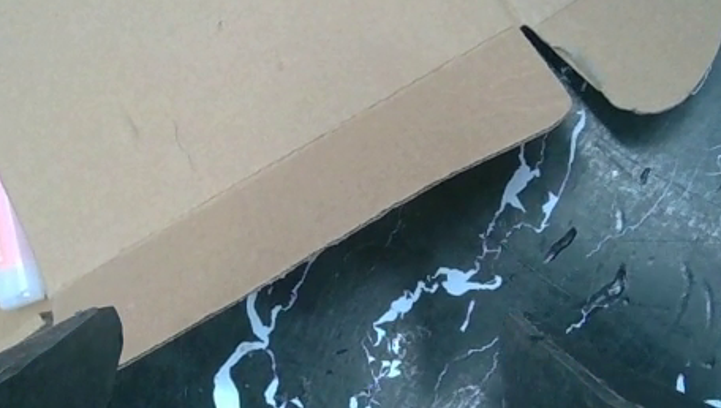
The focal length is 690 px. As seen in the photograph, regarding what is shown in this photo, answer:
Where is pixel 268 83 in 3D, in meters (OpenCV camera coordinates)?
(-0.031, -0.040, 0.232)

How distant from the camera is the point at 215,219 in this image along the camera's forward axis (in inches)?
8.51

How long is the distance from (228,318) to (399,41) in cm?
12.6

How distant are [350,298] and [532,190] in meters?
0.076

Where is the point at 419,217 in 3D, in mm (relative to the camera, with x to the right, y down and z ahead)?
(21, 5, 249)

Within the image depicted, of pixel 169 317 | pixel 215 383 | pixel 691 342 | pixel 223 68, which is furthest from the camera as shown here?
pixel 215 383

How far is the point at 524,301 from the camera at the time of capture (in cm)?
23.4

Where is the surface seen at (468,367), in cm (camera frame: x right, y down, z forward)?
(3.8, 5.7, 23.8)

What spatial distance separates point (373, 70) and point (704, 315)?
130 millimetres

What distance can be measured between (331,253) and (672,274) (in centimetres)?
11.7

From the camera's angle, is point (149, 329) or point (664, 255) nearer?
point (149, 329)

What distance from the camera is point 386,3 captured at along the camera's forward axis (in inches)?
9.16

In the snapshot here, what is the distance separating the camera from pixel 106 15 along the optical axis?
248 millimetres

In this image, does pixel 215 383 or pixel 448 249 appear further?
pixel 215 383

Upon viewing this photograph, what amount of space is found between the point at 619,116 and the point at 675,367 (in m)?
0.083

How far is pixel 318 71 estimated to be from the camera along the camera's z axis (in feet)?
0.757

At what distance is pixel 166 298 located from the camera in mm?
192

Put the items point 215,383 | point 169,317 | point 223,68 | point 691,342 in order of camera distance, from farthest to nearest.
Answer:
1. point 215,383
2. point 223,68
3. point 691,342
4. point 169,317

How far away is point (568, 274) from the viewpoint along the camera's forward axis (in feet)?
0.754

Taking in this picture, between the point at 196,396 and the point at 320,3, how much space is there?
160 millimetres

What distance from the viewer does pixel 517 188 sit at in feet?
0.781

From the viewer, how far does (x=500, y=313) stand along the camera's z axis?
0.236 meters

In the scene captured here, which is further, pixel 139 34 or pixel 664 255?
pixel 139 34
